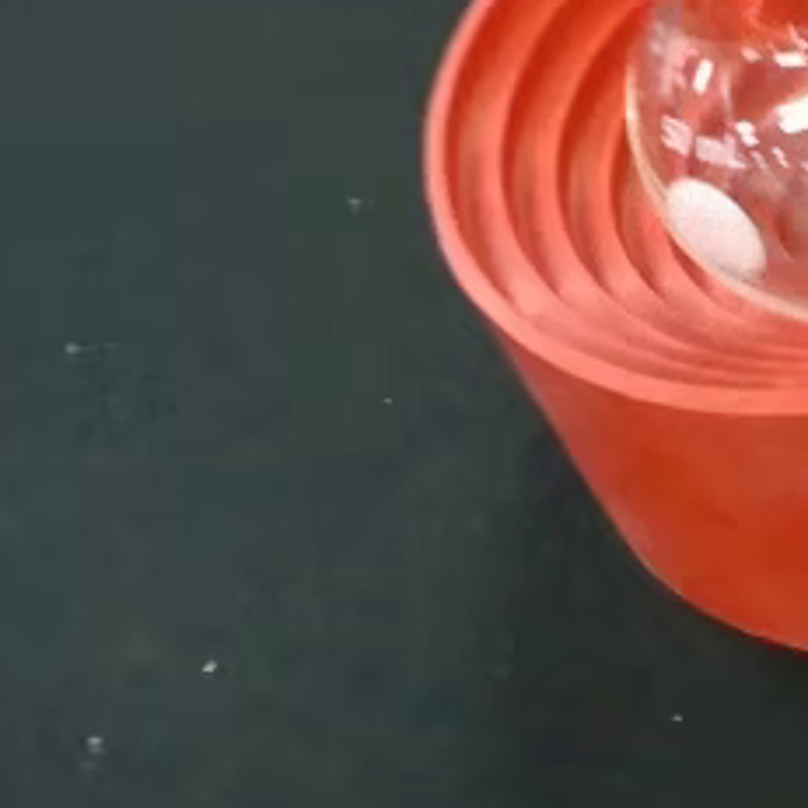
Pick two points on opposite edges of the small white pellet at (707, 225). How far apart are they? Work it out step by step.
Real span ≈ 1.3 cm
Endpoints: (669, 187), (758, 276)
Apparent span = √((758 − 669)² + (276 − 187)²) = 126 px
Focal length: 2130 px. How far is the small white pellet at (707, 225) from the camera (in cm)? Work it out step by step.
Distance from the camera = focal length × real span / apparent span = 2130 × 1.3 / 126 = 22.0 cm
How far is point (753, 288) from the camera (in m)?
0.23
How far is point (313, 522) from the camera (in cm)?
27.9
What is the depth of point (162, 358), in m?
0.31
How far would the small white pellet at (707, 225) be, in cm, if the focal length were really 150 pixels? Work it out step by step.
Distance from the camera = focal length × real span / apparent span = 150 × 1.3 / 126 = 1.5 cm
